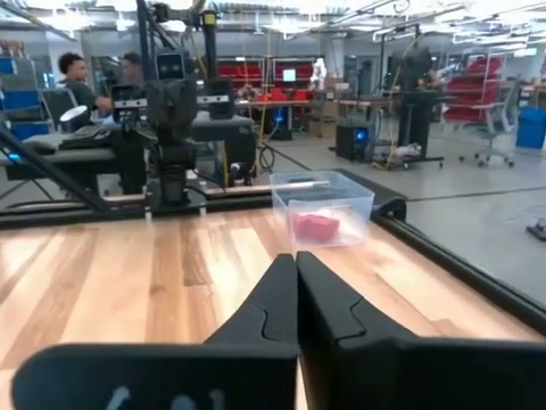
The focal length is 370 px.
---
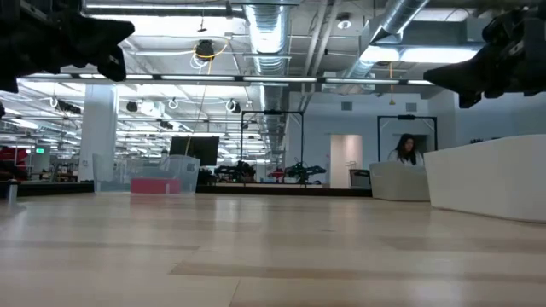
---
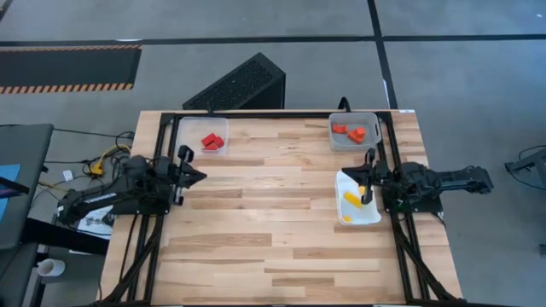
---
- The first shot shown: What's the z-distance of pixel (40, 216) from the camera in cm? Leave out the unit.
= 67.8
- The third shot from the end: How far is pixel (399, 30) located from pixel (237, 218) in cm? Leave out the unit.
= 500.4
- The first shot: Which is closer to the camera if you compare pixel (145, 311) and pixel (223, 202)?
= pixel (145, 311)
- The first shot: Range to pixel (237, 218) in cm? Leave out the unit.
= 71.8
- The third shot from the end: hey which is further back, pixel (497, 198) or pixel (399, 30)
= pixel (399, 30)
